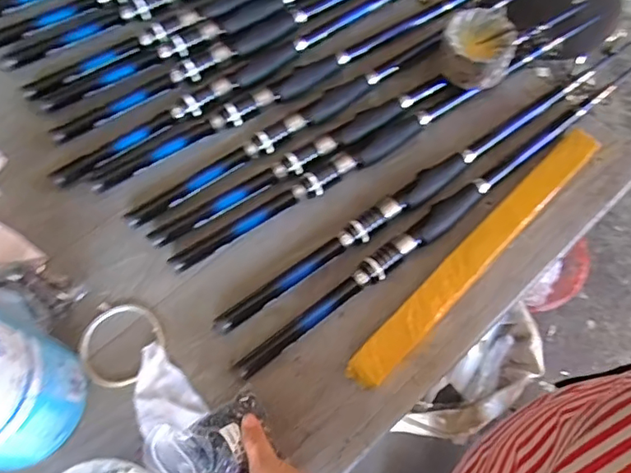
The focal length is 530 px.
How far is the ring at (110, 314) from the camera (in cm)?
53.7
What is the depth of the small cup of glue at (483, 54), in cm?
64.8
